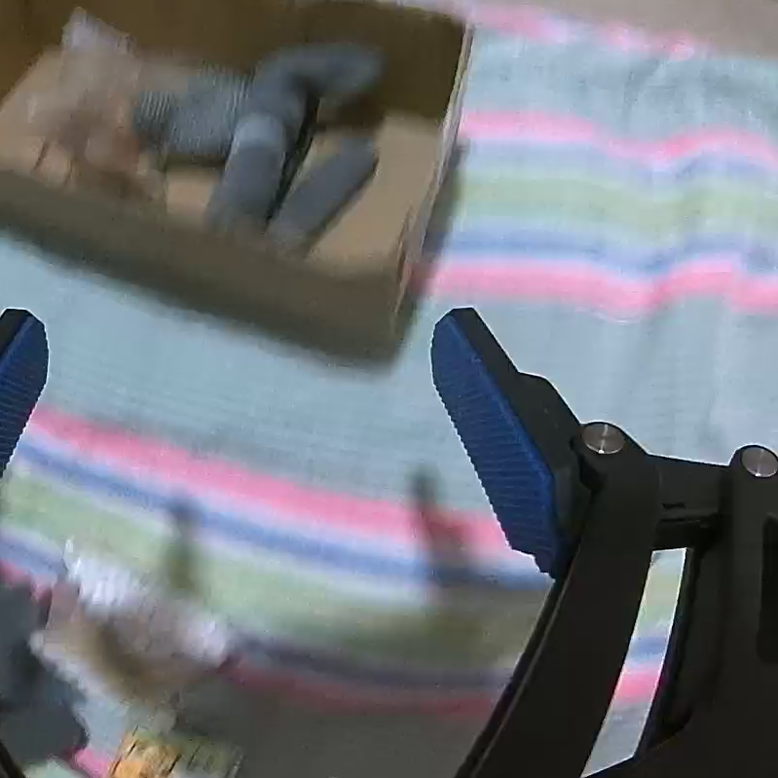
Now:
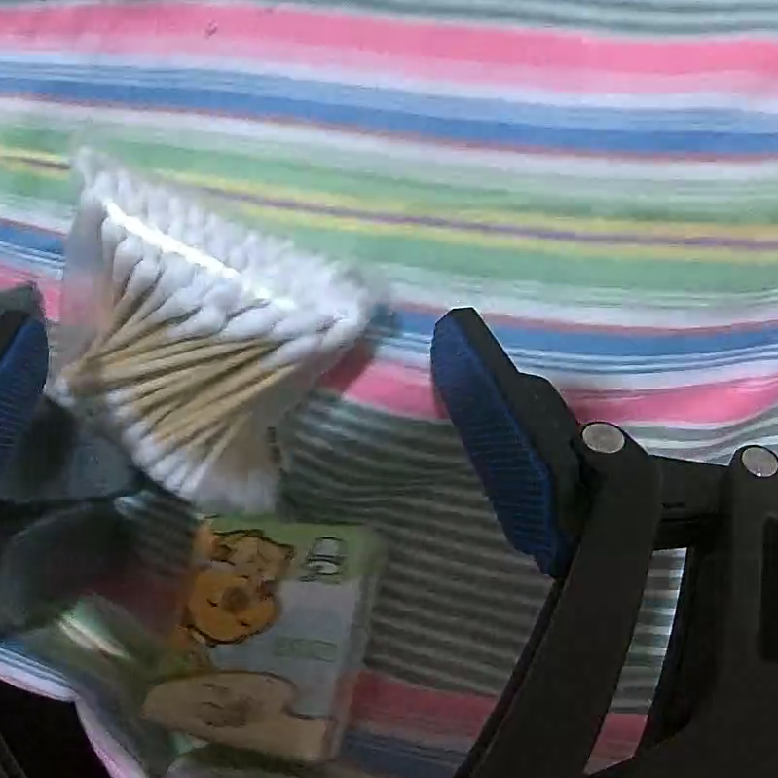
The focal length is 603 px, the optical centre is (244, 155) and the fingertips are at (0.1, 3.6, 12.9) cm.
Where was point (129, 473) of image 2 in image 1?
[81, 700]
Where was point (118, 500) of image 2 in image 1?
[75, 711]
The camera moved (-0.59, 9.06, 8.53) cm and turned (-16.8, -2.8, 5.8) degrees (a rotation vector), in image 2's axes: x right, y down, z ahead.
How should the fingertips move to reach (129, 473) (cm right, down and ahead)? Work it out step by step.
Match in image 1: (81, 700)
Lens distortion: too large to triangulate
Depth ≈ 12.2 cm
Right of the camera ≈ -2.6 cm
Down from the camera ≈ 7.3 cm
From the fingertips = (right, down, depth) - fingertips = (-2.6, 7.3, 12.2) - (0.1, 3.6, 12.9) = (-2.7, 3.7, -0.7) cm
Would closing now pinch that exact spot? no
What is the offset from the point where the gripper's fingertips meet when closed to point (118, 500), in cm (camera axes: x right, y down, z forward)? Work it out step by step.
Match in image 1: (75, 711)
Lens distortion: too large to triangulate
Depth ≈ 12.4 cm
Right of the camera ≈ -3.0 cm
Down from the camera ≈ 8.2 cm
From the fingertips = (right, down, depth) - fingertips = (-3.0, 8.2, 12.4) - (0.1, 3.6, 12.9) = (-3.1, 4.6, -0.5) cm
Would closing now pinch that exact spot? no
